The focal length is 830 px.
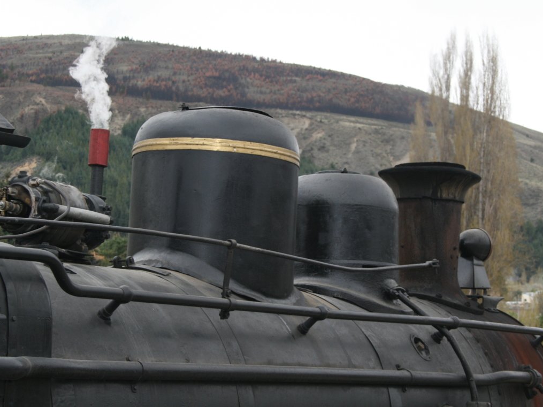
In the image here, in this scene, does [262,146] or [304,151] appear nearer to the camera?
[262,146]

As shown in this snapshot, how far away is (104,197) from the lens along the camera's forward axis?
4790mm

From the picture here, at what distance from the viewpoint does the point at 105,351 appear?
3398 mm

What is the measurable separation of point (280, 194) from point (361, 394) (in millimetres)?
1265

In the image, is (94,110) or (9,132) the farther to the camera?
(94,110)

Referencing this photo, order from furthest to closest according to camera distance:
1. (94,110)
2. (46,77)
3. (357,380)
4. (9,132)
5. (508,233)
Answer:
(46,77) → (508,233) → (94,110) → (357,380) → (9,132)

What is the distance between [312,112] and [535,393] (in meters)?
62.2

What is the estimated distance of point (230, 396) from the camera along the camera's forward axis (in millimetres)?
3786

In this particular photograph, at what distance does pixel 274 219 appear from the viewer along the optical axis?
4934mm

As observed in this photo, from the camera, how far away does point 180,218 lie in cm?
477

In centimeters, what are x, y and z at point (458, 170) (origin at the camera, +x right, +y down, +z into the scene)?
(156, -28, 691)

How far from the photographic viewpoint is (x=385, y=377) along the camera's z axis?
4.63 m

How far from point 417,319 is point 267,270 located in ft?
3.03

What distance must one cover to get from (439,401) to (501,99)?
106ft

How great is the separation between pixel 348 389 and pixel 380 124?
66.4m

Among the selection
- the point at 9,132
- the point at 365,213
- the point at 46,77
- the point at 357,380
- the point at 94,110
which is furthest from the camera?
the point at 46,77

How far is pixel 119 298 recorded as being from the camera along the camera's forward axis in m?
3.35

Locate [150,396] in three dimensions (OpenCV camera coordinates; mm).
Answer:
(-501, 799, 3440)

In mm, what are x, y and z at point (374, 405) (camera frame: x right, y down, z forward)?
(571, 1115, 4579)

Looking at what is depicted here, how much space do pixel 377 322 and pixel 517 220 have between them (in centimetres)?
2935

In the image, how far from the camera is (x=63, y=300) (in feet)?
11.2

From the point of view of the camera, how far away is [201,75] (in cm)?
6390

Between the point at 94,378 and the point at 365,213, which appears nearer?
the point at 94,378
